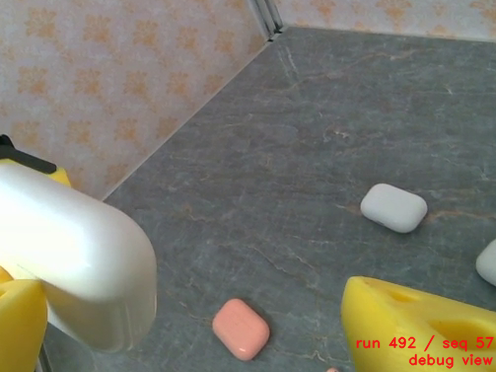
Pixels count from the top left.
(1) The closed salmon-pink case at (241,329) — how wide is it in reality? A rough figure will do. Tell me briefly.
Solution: Just about 6 centimeters.
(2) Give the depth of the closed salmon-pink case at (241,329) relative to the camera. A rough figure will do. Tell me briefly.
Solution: About 39 centimeters from the camera.
